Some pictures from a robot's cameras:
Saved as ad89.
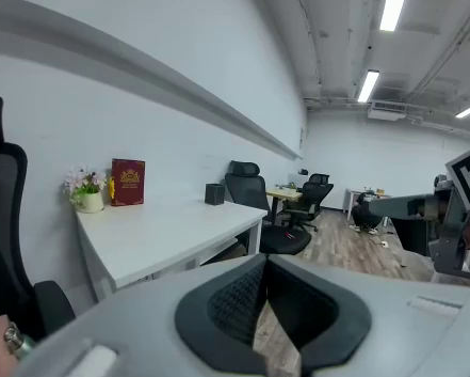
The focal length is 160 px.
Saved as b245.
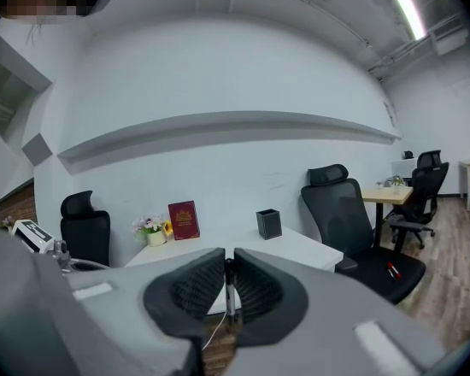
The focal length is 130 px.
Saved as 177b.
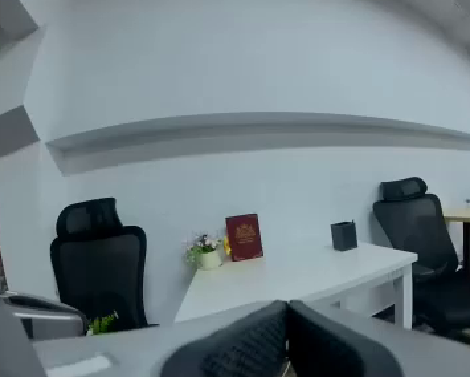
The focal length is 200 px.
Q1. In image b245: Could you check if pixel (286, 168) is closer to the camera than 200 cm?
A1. Yes.

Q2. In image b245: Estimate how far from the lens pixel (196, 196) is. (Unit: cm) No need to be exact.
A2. Roughly 81 cm.

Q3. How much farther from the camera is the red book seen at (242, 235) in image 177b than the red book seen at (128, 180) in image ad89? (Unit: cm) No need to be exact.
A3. 23 cm.

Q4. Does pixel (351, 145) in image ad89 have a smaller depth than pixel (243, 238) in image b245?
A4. No.

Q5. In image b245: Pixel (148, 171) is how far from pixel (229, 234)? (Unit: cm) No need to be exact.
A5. Roughly 65 cm.

